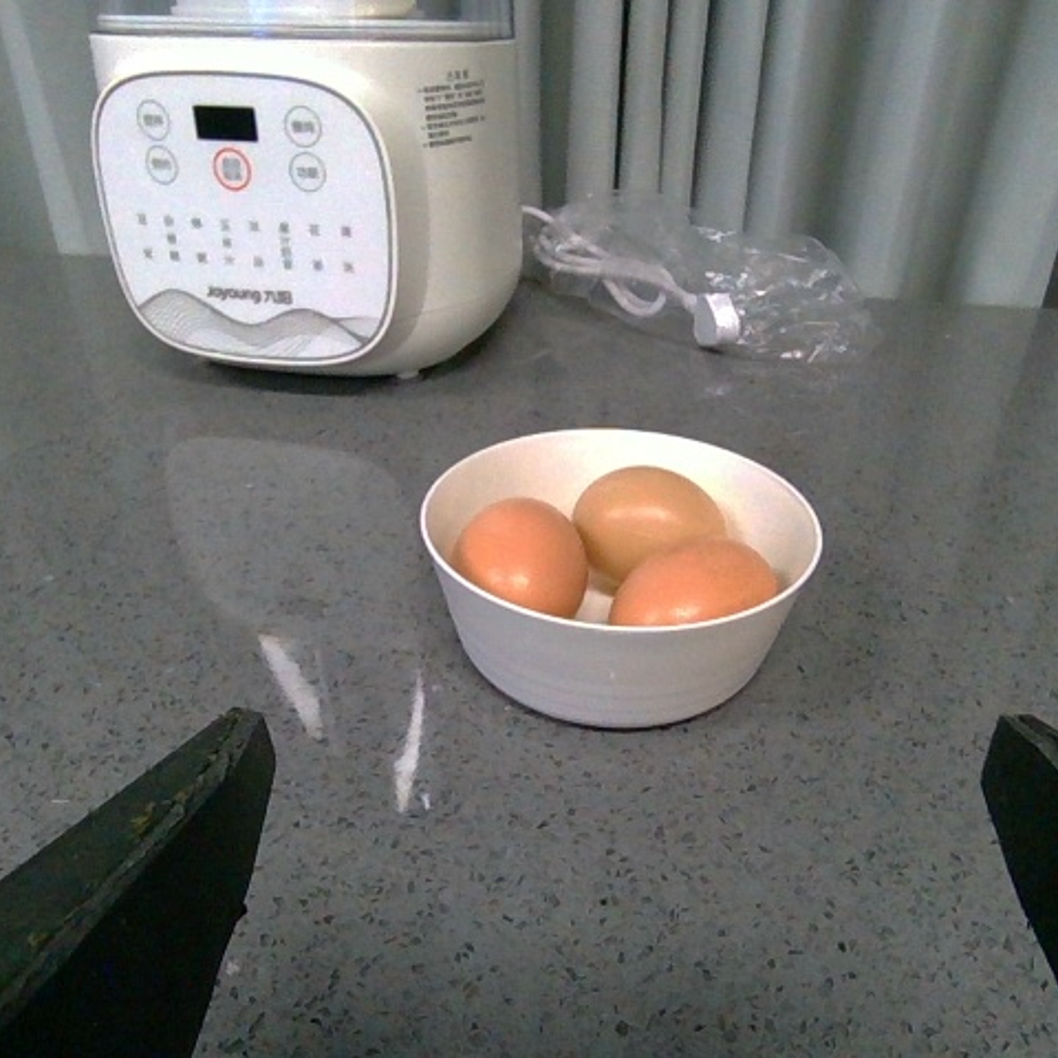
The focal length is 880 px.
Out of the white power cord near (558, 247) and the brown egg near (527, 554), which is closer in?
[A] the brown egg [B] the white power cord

A

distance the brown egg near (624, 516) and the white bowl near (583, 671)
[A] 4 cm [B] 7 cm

B

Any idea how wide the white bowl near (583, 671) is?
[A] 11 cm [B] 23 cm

A

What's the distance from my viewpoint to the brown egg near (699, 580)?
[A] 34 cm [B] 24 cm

B

